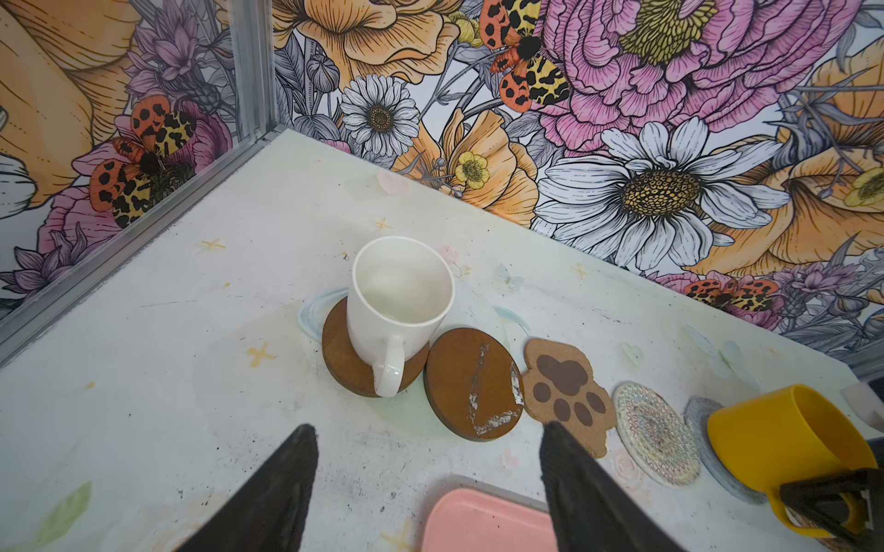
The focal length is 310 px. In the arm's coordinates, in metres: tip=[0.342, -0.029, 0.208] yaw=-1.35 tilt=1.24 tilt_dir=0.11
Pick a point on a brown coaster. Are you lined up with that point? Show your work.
Brown coaster: at (345, 359)
Spot straight below the gripper: (348, 526)
Error right in the picture ≈ -0.025 m
Error up in the picture ≈ 0.114 m
Picture right, in the arm's axes = (cos(yaw), sin(yaw)) = (cos(-1.35), sin(-1.35)) = (0.219, -0.976)
Picture up, in the arm's axes = (-sin(yaw), cos(yaw)) = (0.976, 0.219)
Move = error right · picture right + error up · picture up = -0.025 · (0.219, -0.976) + 0.114 · (0.976, 0.219) = (0.106, 0.049) m
Target = tip + move = (0.342, -0.029) + (0.106, 0.049) = (0.448, 0.020) m
Length of the move = √(0.106² + 0.049²) = 0.117 m
Lined up (within 0.02 m)? 0.117 ≥ 0.02, so no
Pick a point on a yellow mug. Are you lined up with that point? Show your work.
Yellow mug: at (776, 440)
Spot straight below the gripper: (348, 526)
Error right in the picture ≈ 0.400 m
Error up in the picture ≈ 0.063 m
Picture right, in the arm's axes = (cos(yaw), sin(yaw)) = (cos(-1.35), sin(-1.35)) = (0.219, -0.976)
Picture up, in the arm's axes = (-sin(yaw), cos(yaw)) = (0.976, 0.219)
Move = error right · picture right + error up · picture up = 0.400 · (0.219, -0.976) + 0.063 · (0.976, 0.219) = (0.149, -0.377) m
Target = tip + move = (0.342, -0.029) + (0.149, -0.377) = (0.491, -0.406) m
Length of the move = √(0.149² + (-0.377)²) = 0.405 m
Lined up (within 0.02 m)? 0.405 ≥ 0.02, so no
